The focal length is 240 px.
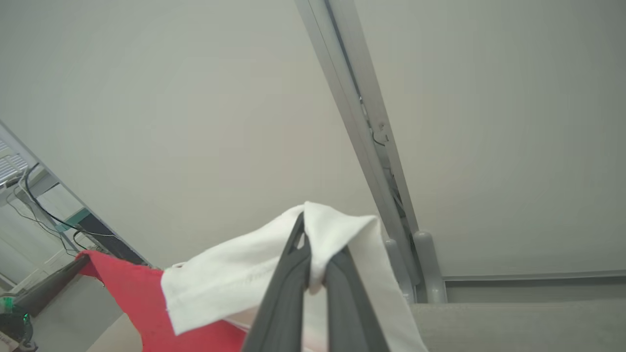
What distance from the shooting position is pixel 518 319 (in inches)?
9.34

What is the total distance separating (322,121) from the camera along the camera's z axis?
1.370 feet

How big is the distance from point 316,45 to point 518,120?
1.026 ft

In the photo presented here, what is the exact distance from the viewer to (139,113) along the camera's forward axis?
522 mm

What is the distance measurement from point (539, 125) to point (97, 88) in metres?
0.830

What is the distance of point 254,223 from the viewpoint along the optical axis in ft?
2.066

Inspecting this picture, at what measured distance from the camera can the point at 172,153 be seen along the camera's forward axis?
0.564 meters

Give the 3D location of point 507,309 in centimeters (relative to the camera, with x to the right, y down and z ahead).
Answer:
(21.1, 12.4, 25.1)

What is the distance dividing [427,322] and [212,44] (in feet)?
1.675

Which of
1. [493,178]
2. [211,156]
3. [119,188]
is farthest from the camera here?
[119,188]

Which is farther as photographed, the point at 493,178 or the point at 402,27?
the point at 493,178

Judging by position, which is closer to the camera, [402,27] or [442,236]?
[402,27]

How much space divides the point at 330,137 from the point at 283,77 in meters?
0.125

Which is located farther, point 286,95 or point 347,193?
point 347,193

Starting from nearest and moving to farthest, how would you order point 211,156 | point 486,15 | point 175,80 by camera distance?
point 486,15
point 175,80
point 211,156

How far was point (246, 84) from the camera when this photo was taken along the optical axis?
0.419 meters

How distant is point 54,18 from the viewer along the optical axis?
0.441m

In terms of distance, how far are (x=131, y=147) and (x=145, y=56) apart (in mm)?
247

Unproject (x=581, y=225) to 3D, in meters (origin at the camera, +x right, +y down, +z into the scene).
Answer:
(0.462, 0.053, 0.391)

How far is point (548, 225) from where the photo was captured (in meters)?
0.409

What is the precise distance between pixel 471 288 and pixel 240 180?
1.859ft

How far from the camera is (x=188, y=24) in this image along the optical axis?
38.6cm

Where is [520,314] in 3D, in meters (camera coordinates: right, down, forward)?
(0.217, 0.125, 0.242)
